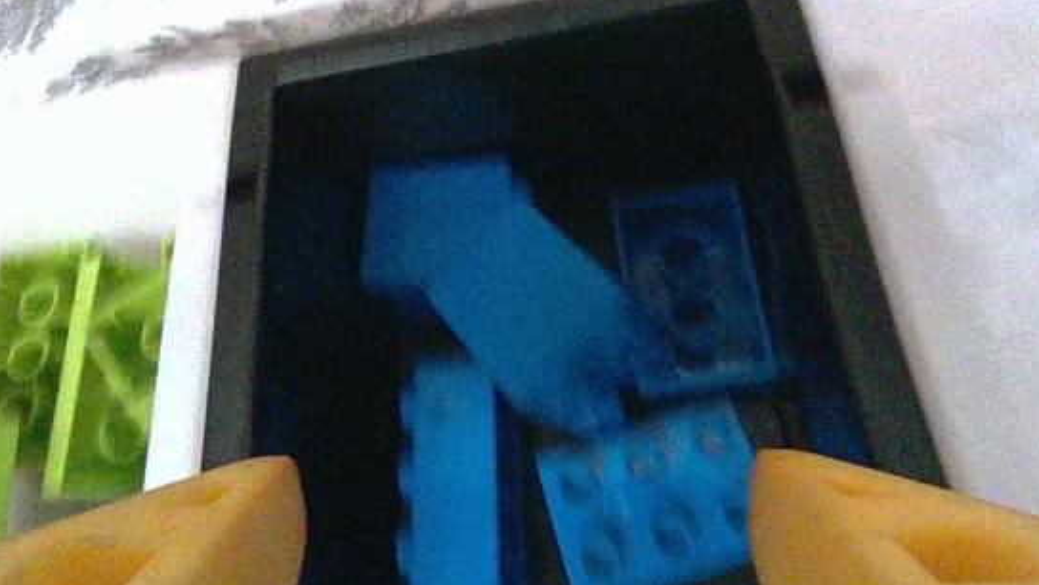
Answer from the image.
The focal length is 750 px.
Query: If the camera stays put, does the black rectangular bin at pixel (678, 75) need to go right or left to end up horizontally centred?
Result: Left.
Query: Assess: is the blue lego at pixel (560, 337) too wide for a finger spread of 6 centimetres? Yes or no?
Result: No.
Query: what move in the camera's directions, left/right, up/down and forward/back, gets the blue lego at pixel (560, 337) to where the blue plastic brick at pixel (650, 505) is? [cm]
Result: Right: 2.0 centimetres, down: 3.7 centimetres, back: 0.1 centimetres.
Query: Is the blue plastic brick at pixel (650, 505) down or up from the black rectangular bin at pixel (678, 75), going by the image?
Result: Down.
